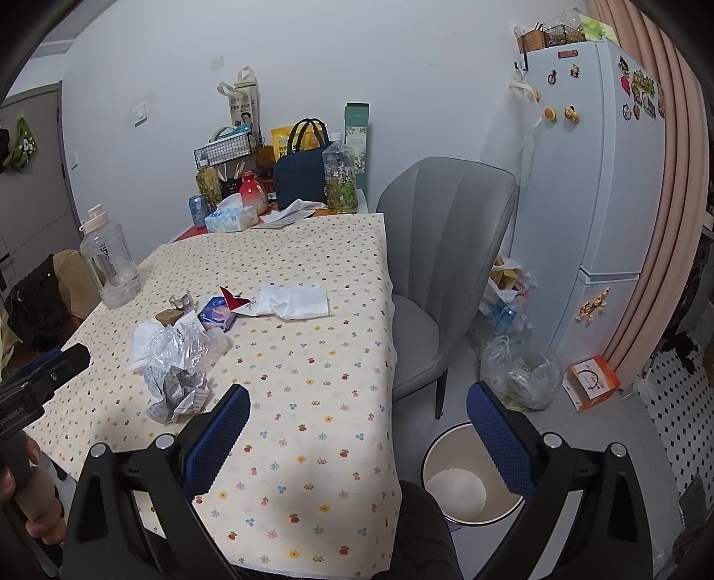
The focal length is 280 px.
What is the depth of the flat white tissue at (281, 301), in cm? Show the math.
Actual span ≈ 10.0 cm
Endpoints: (257, 303), (327, 300)
Span in pixels = √((327 − 257)² + (303 − 300)²) = 70 px
Depth = focal length × actual span ÷ span in pixels = 280 × 10.0 ÷ 70 = 40.0 cm
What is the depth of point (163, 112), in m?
0.793
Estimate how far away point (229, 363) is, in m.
0.302
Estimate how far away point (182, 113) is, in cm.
81.8
